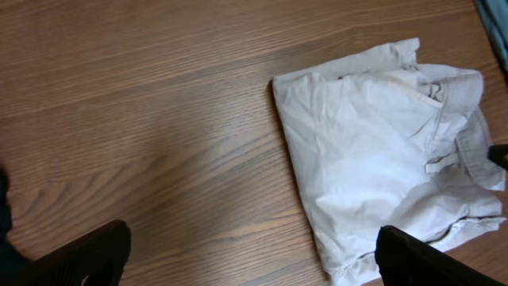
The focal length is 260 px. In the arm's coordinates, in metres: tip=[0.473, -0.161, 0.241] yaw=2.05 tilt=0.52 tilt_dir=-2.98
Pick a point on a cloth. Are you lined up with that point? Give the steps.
Cloth: at (386, 130)
Where the gripper would land: (220, 175)
Error right in the image: about 0.200 m
Error up in the image: about 0.061 m
Image right, in the arm's axes = (cos(yaw), sin(yaw)) = (cos(2.05), sin(2.05)) = (-0.461, 0.887)
Image up, in the arm's axes = (-sin(yaw), cos(yaw)) = (-0.887, -0.461)
Move = error right * image right + error up * image up = 0.200 * (-0.461, 0.887) + 0.061 * (-0.887, -0.461) = (-0.146, 0.149) m
Goal = tip + move = (0.473, -0.161) + (-0.146, 0.149) = (0.327, -0.012) m
Distance to move = sqrt((-0.146)^2 + 0.149^2) = 0.209 m
Lined up (within 0.02 m)? 0.209 >= 0.02, so no
